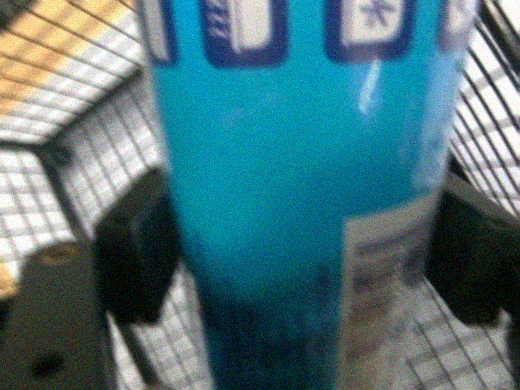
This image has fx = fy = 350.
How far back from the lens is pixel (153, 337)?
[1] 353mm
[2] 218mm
[2]
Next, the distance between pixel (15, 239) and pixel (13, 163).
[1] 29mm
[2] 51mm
[2]
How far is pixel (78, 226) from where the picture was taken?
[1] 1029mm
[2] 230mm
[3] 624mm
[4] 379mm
[2]
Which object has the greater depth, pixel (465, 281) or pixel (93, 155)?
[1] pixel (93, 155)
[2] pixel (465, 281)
[1]
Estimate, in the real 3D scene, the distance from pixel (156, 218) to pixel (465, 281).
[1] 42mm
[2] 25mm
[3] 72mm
[3]
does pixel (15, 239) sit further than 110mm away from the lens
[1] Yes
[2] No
[1]
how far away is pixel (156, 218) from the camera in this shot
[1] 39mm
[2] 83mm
[2]
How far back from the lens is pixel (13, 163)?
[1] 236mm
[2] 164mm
[1]
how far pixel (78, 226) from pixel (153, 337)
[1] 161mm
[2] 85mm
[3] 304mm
[2]
